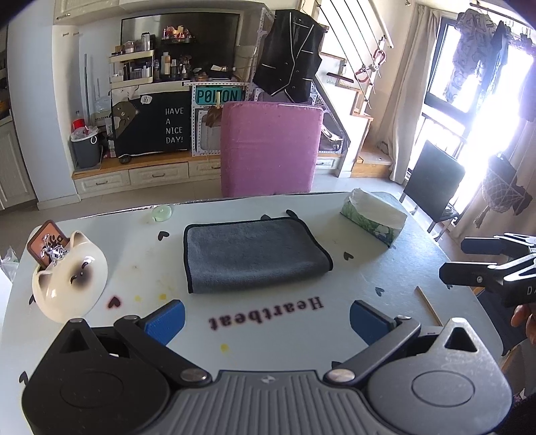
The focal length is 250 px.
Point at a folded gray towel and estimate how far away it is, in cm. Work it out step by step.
Position in the image: (254, 255)
Endpoints: (183, 262), (318, 242)
Size in pixels = √((318 - 183)² + (262 - 242)²) = 136 px
Actual size ≈ 30.0 cm
Distance = focal length · actual size / size in pixels = 250 · 30.0 / 136 = 55.1 cm
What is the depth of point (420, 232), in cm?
70.6
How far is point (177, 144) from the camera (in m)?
1.755
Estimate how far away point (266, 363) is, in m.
0.381
